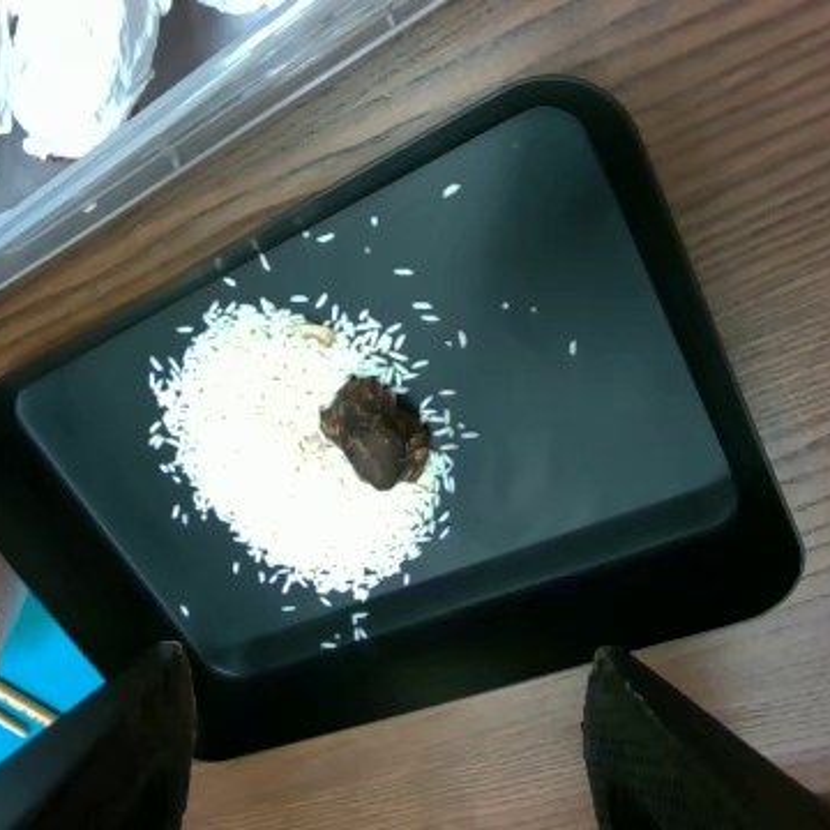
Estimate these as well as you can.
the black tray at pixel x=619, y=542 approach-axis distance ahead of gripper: 17.1 cm
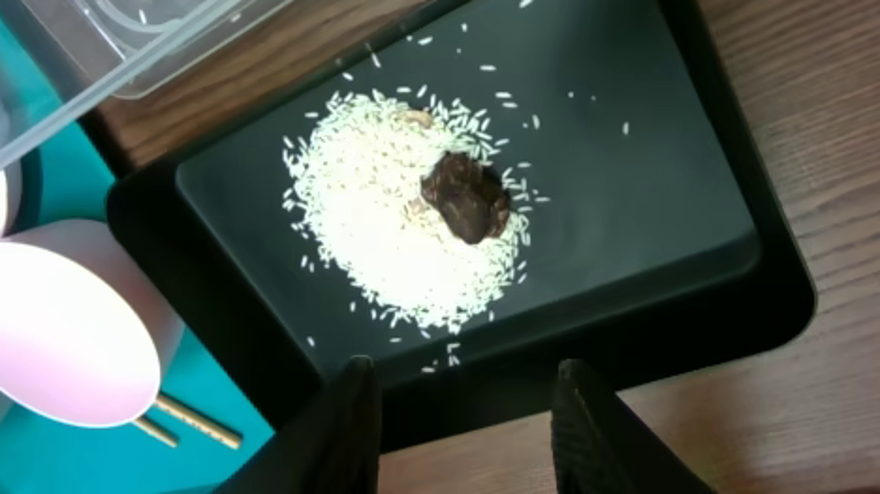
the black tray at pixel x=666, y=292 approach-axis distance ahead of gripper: 16.8 cm
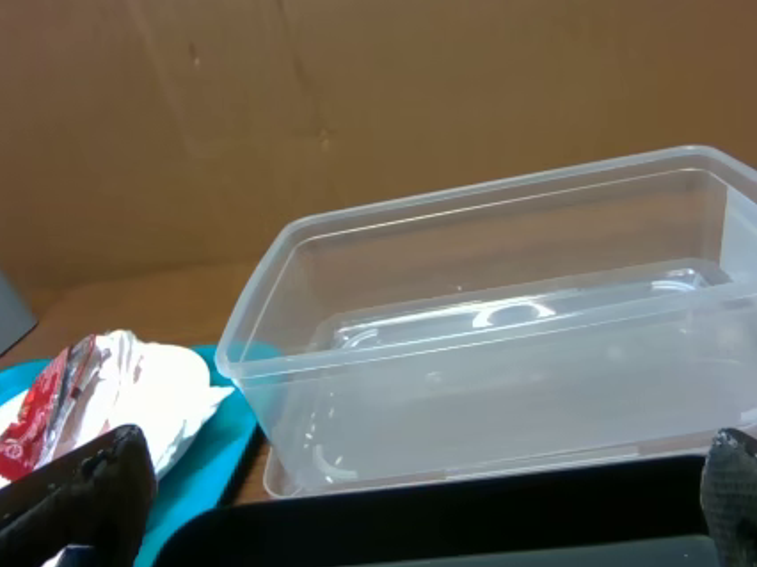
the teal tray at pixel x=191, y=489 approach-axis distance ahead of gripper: 18.4 cm
